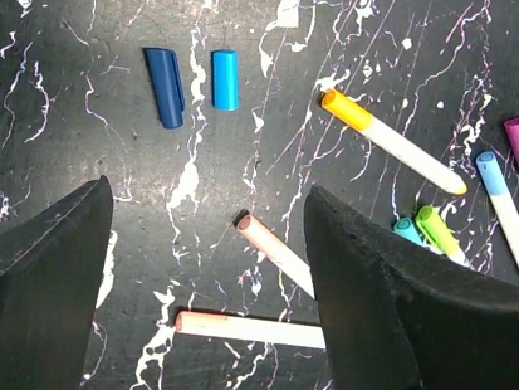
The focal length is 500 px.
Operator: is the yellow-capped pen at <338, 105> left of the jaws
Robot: Nope
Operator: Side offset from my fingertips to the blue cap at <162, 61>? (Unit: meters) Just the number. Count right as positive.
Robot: -0.023
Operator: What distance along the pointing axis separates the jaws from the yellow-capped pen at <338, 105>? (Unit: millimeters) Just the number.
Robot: 107
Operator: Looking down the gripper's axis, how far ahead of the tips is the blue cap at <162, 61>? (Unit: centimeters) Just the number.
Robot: 10.0
